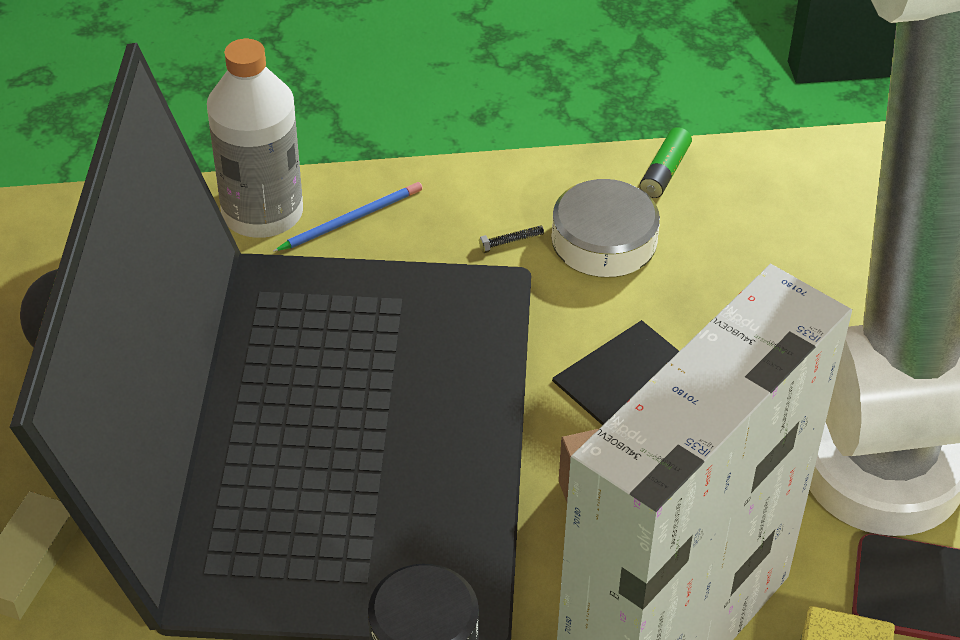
<question>Is the box near x=704, y=474 or the laptop near x=268, y=405 the nearer one? Answer in a sentence.</question>
<answer>Weighing the box near x=704, y=474 against the laptop near x=268, y=405 for camera distance, the nearer is the box.</answer>
<question>What is the depth value of the can near x=605, y=228? Answer in a sentence.</question>
<answer>Measured from the camera, the can near x=605, y=228 is 1.40 m away.</answer>
<question>Tell me if the block near x=31, y=550 is beyond 0.6 m from the camera.</question>
<answer>Yes</answer>
<question>is the camera less than 0.42 m away from the surface at x=588, y=601</question>
<answer>No</answer>
<question>What's the depth to the surface at x=193, y=278? Answer in a sentence.</question>
<answer>The photo places the surface at x=193, y=278 at a depth of 1.31 m.</answer>
<question>How far is the laptop near x=268, y=405 located from the block near x=31, y=550? Answer in a sentence.</question>
<answer>The segment joining the laptop near x=268, y=405 and the block near x=31, y=550 has a length of 0.20 m.</answer>
<question>Could you estimate how far the surface at x=869, y=378 is from the camera? Answer in a sentence.</question>
<answer>Looking through the camera, the surface at x=869, y=378 is about 1.17 m away.</answer>
<question>What's the distance from my viewpoint to the surface at x=750, y=606? Answer in a sentence.</question>
<answer>The surface at x=750, y=606 appears at a camera distance of 1.18 m.</answer>
